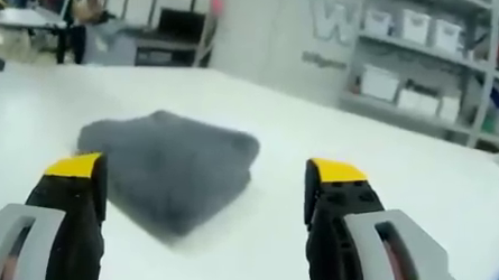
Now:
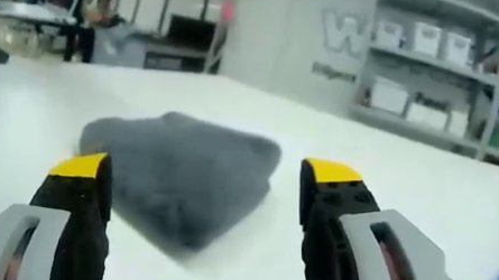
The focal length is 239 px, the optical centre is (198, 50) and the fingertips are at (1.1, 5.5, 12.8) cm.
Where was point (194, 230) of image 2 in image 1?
[179, 217]
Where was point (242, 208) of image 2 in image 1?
[223, 198]
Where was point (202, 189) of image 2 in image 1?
[186, 181]
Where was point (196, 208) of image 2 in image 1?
[180, 198]
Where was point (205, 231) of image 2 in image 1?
[190, 218]
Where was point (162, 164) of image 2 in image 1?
[152, 159]
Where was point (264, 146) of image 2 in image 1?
[243, 141]
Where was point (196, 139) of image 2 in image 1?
[183, 136]
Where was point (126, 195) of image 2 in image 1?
[120, 188]
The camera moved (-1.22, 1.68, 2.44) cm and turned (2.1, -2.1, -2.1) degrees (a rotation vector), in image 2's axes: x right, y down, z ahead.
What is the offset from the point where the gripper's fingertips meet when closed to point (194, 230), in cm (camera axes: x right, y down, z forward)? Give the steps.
Match in image 1: (179, 217)
Lens distortion: too large to triangulate
Depth by eye ≈ 14.4 cm
Right of the camera ≈ -0.3 cm
Down from the camera ≈ 13.8 cm
From the fingertips = (right, down, depth) - fingertips = (-0.3, 13.8, 14.4) - (1.1, 5.5, 12.8) = (-1.4, 8.3, 1.6) cm
Would the fingertips close on that exact spot? no
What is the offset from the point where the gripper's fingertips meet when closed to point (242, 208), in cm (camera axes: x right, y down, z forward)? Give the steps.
Match in image 1: (223, 198)
Lens distortion: too large to triangulate
Depth by eye ≈ 17.4 cm
Right of the camera ≈ 3.9 cm
Down from the camera ≈ 13.9 cm
From the fingertips = (right, down, depth) - fingertips = (3.9, 13.9, 17.4) - (1.1, 5.5, 12.8) = (2.8, 8.4, 4.6) cm
Would the fingertips close on that exact spot? no
